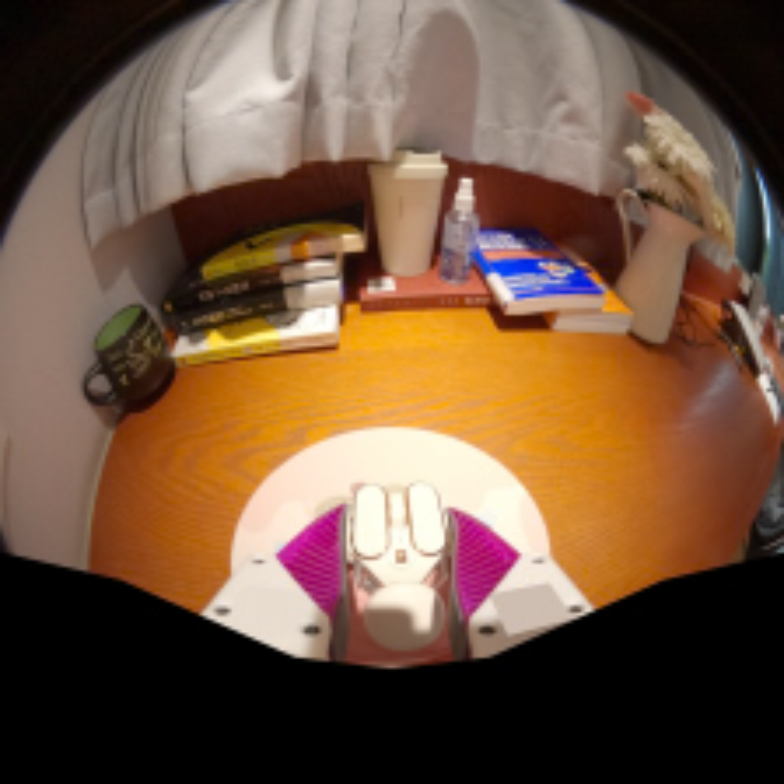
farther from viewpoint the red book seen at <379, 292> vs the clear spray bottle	The red book
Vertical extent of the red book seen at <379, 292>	26 mm
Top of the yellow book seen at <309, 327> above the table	29 mm
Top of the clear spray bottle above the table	135 mm
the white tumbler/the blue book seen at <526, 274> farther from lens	The blue book
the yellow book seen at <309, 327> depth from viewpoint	309 mm
